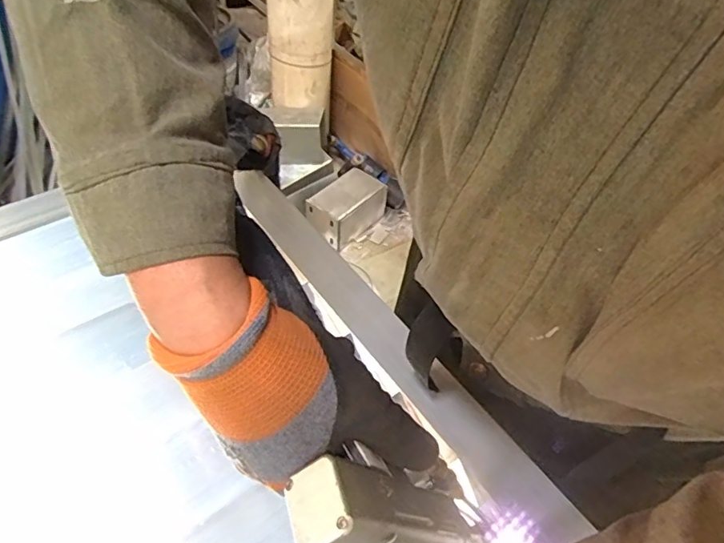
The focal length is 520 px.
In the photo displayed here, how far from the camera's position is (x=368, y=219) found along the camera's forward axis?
173.7cm

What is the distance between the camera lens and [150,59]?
0.245m

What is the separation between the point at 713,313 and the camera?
16.8 centimetres

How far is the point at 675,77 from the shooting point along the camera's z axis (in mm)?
181

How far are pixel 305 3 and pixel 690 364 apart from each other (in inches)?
61.33

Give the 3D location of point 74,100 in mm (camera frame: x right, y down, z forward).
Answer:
(-136, -81, 246)

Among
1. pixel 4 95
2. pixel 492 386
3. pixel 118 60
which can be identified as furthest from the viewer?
pixel 4 95

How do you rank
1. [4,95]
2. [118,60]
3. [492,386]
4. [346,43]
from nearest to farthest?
[118,60]
[492,386]
[4,95]
[346,43]

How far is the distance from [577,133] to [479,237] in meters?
0.060

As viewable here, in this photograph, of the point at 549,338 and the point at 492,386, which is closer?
the point at 549,338

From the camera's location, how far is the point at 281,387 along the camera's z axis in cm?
25.4

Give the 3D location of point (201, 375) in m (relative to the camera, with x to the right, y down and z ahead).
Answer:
(-0.075, 0.048, 0.241)

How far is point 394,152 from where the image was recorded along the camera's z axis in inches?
11.16

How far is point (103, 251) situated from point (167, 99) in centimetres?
8.1

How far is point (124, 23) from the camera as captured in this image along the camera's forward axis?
239 mm

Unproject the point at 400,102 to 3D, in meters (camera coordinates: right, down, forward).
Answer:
(0.018, -0.083, 0.257)

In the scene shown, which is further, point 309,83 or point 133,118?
point 309,83

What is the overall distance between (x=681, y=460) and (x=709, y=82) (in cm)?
37.4

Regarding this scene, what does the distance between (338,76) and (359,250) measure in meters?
0.608

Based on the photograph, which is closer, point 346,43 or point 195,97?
point 195,97

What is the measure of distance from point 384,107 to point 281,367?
0.140 metres

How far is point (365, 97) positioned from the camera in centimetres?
178.5

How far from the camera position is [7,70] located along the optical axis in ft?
4.930
